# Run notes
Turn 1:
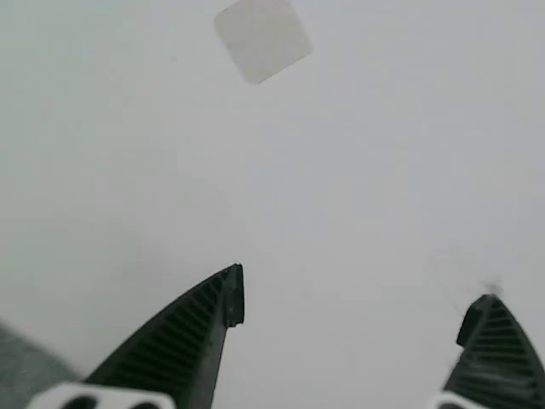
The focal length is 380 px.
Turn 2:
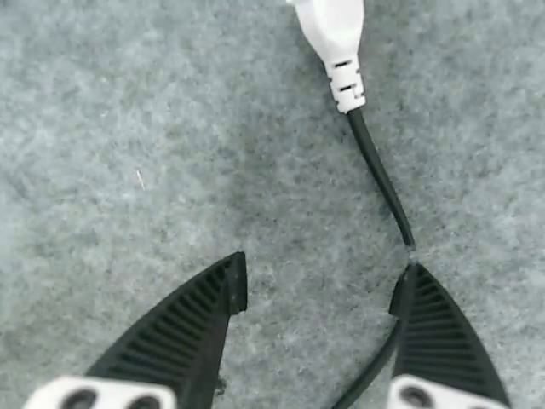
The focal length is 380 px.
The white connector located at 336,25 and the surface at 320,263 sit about 79 millimetres from each other.
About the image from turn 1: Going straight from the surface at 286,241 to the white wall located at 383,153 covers 115 millimetres.
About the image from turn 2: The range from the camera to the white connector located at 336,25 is 117 millimetres.
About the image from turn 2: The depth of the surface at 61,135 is 134 millimetres.
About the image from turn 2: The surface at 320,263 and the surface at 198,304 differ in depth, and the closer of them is the surface at 198,304.
